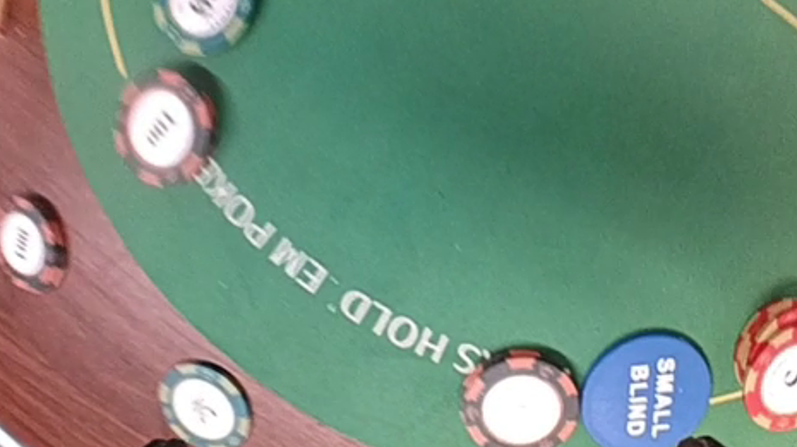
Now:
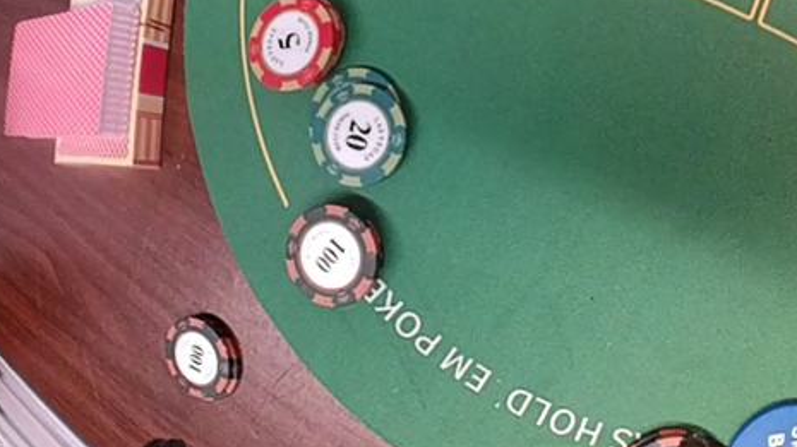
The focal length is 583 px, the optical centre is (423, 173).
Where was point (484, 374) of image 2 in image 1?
[317, 271]
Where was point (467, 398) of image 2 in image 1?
[298, 297]
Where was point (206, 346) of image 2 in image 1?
[32, 230]
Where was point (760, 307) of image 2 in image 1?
[629, 223]
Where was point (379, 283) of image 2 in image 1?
[209, 161]
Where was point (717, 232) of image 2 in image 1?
[586, 134]
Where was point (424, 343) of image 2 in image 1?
[254, 232]
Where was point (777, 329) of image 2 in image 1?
[646, 250]
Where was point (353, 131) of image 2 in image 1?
out of view
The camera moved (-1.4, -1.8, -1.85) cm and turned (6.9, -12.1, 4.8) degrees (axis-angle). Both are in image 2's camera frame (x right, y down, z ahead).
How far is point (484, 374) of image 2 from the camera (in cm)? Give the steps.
In image 1: (317, 271)
Lens distortion: too large to triangulate
Depth ≈ 21.2 cm
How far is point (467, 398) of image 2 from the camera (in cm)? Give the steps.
In image 1: (298, 297)
Lens distortion: too large to triangulate
Depth ≈ 21.4 cm
